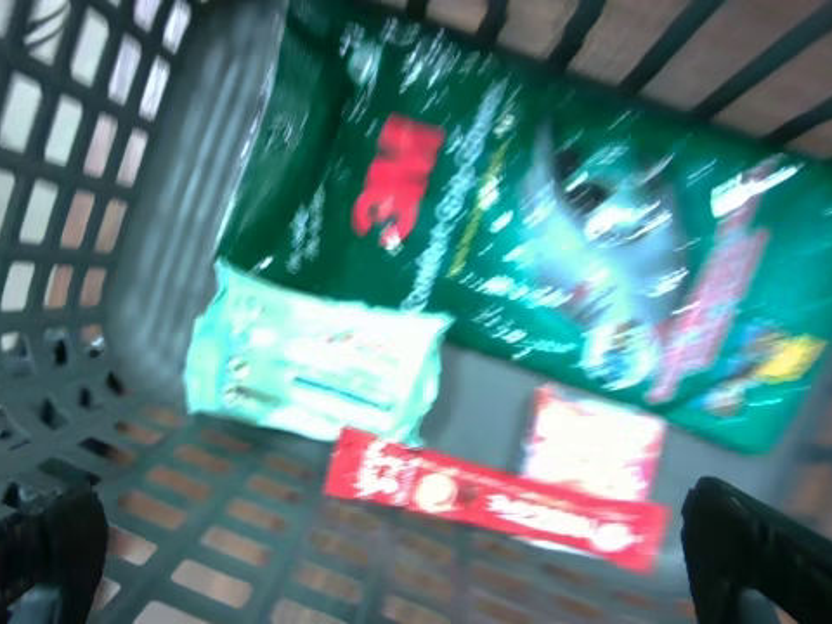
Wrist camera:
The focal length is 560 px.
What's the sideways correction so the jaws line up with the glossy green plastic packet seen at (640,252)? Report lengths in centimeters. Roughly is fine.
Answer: right: 11 cm
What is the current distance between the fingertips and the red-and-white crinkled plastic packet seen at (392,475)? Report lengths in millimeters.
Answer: approximately 173 mm
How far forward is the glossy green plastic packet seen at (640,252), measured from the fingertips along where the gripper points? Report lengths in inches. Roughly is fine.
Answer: approximately 7 in
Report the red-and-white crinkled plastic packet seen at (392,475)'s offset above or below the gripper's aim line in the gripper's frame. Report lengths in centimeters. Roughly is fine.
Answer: down: 11 cm
